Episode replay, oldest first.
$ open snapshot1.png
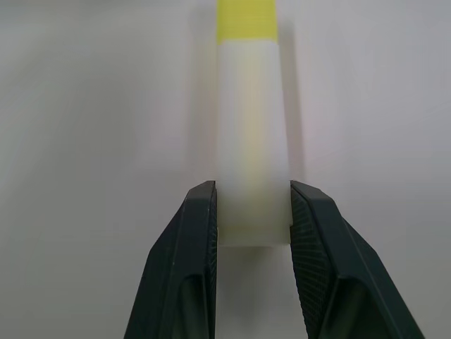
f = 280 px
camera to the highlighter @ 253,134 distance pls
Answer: Approximately 8.9 cm.
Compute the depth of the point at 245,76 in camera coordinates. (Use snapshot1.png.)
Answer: Approximately 9.4 cm.
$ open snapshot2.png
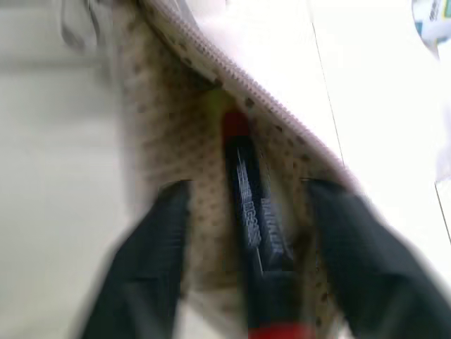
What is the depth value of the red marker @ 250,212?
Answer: Approximately 11.4 cm.
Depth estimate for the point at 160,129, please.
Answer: Approximately 13.1 cm.
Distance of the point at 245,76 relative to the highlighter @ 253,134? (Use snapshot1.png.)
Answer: Approximately 2.1 cm.
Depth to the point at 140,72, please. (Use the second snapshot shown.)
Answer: Approximately 12.6 cm.
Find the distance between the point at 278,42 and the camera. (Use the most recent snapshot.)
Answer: Approximately 25.4 cm.
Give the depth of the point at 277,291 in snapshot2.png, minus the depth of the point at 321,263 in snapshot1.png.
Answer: 3.0 cm.
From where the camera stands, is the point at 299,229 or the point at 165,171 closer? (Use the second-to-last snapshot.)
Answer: The point at 299,229.
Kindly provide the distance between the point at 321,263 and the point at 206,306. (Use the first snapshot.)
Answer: Approximately 2.8 cm.
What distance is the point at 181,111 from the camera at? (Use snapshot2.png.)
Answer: Approximately 13.5 cm.
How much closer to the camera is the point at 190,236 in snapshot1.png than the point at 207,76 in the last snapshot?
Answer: 6.2 cm.
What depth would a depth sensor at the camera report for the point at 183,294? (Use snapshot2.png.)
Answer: Approximately 8.9 cm.
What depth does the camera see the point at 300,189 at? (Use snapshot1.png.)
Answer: Approximately 8.0 cm.
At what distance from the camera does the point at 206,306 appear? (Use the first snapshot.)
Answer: Approximately 6.3 cm.
